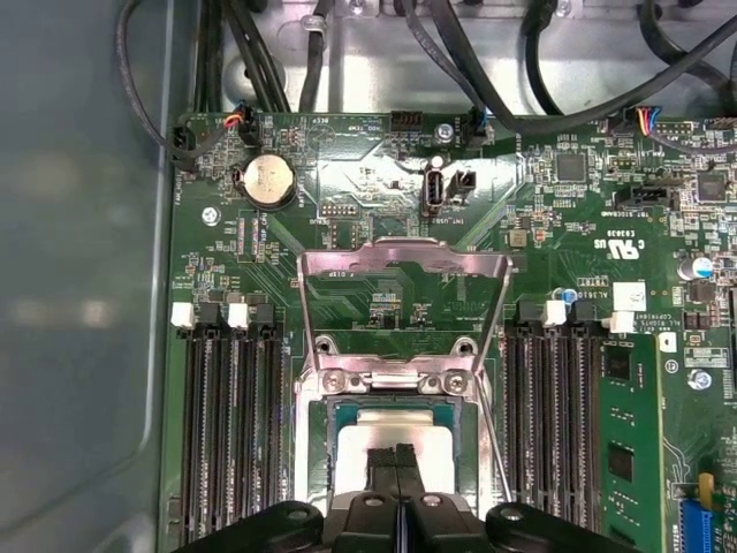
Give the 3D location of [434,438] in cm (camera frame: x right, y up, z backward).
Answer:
(2.5, -5.8, -16.8)

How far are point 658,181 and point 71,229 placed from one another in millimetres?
212

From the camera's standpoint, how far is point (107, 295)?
14.4cm

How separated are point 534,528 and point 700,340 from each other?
13.3 cm

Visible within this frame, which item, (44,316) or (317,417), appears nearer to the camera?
(44,316)

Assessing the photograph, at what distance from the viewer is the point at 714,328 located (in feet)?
0.59

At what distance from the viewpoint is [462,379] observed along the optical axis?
17.4cm

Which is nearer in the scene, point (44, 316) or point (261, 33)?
point (44, 316)

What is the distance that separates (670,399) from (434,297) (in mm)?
101

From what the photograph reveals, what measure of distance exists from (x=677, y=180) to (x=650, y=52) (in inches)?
2.57

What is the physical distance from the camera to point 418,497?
0.11m

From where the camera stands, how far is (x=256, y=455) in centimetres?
17.5

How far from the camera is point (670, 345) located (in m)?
0.18

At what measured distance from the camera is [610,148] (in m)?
0.19

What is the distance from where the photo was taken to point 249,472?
17.4 cm

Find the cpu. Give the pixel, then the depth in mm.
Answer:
(361, 447), 168 mm

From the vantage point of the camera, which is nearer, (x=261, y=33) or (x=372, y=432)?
(x=372, y=432)

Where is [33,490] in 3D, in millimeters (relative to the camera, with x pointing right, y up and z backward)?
(-83, -52, -113)
